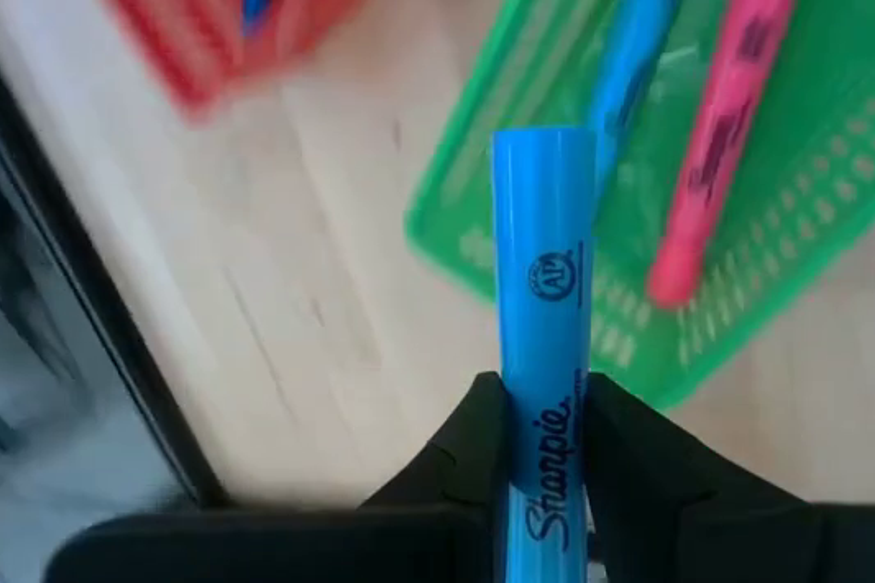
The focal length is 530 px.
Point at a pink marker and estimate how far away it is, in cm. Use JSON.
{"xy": [714, 156], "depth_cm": 16.1}
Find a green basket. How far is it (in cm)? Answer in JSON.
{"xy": [782, 215], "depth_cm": 16.2}
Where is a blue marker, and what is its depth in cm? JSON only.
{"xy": [544, 312], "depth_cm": 8.3}
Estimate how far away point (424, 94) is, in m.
0.213
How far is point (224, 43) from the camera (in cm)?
19.1
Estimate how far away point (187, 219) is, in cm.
29.7
